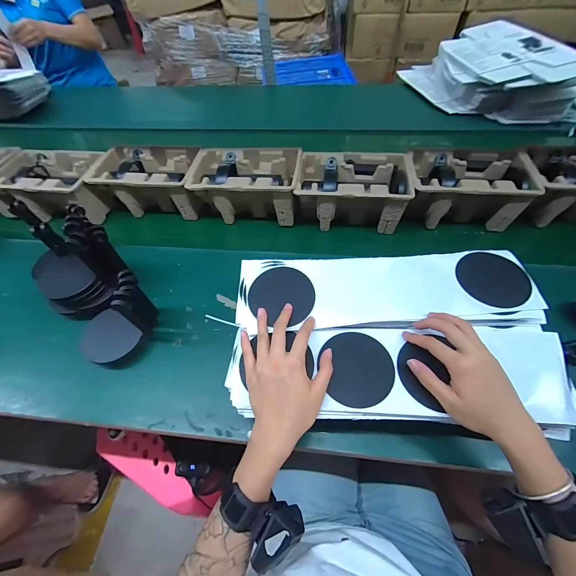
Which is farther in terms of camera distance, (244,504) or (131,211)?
(131,211)

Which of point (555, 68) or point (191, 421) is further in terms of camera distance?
point (555, 68)

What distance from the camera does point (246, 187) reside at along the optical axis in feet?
1.795

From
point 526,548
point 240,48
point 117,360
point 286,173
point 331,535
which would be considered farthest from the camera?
point 240,48

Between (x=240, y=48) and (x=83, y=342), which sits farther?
(x=240, y=48)

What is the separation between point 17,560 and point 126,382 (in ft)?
2.754

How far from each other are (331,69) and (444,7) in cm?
60.6

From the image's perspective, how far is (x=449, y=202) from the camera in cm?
54.1

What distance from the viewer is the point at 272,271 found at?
1.399 ft

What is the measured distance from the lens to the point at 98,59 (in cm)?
146.3

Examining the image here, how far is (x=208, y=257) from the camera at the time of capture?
602 millimetres

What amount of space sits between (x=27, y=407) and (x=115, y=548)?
78.1cm

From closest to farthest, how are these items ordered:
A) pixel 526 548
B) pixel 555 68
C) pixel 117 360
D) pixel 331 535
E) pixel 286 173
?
pixel 526 548
pixel 331 535
pixel 117 360
pixel 286 173
pixel 555 68

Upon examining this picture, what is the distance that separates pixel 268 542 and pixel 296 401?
0.139 metres

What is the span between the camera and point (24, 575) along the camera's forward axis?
0.611 m

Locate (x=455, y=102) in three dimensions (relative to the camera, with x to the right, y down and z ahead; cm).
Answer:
(54.2, -60.3, 91.5)

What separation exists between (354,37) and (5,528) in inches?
87.21

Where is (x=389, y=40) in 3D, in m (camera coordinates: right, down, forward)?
(0.521, -1.275, 1.451)

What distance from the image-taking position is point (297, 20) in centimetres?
150.0

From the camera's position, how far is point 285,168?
24.18 inches

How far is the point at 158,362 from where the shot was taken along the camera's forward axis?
464 millimetres

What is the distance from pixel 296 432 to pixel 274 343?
0.100 meters

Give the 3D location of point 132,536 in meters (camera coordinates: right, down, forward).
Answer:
(-0.484, 0.770, 0.876)
